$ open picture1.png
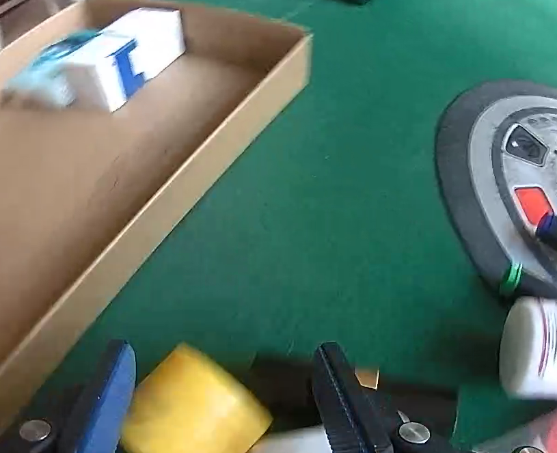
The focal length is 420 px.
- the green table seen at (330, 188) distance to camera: 7.7 inches
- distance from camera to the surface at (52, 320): 4.7 inches
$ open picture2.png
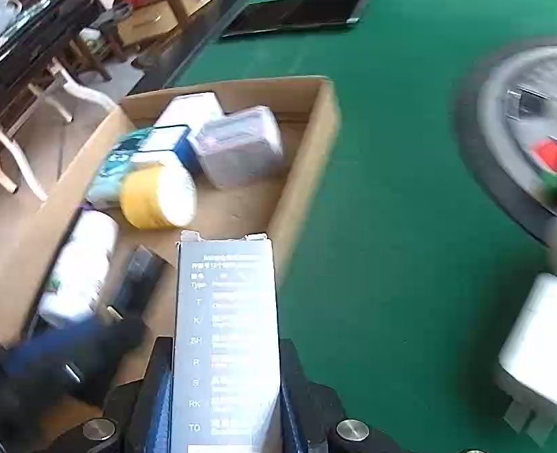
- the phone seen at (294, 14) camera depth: 15.8 inches
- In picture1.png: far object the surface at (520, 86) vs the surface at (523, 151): the surface at (520, 86)
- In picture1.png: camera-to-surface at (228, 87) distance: 9.4 inches
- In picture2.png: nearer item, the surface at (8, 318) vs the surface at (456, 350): the surface at (456, 350)
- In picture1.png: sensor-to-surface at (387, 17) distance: 12.1 inches
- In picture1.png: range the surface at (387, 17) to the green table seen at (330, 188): 7.8 inches
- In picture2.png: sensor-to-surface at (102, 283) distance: 9.8 inches
